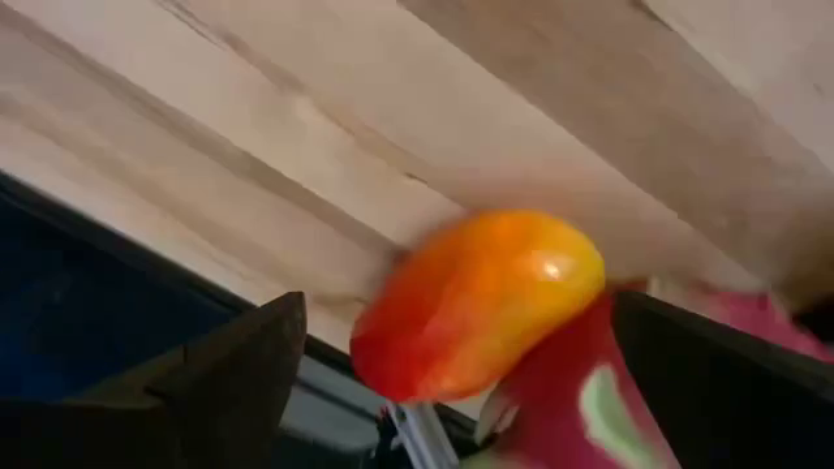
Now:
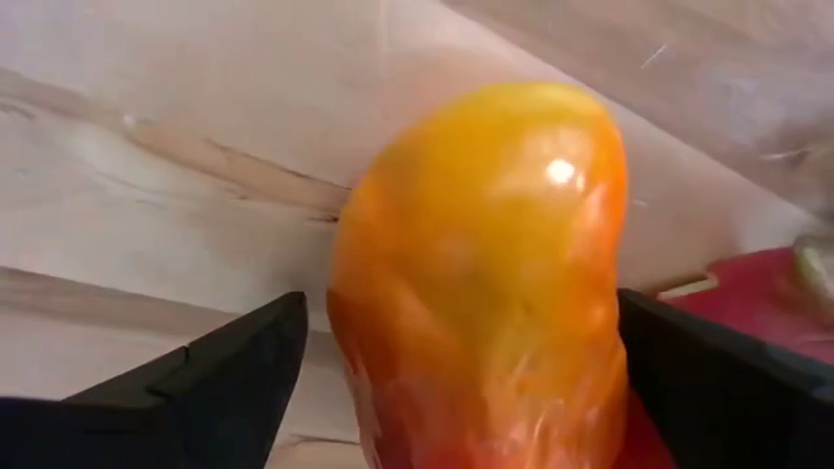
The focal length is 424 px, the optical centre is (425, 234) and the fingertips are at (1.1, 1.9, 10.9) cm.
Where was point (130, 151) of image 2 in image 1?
[321, 117]
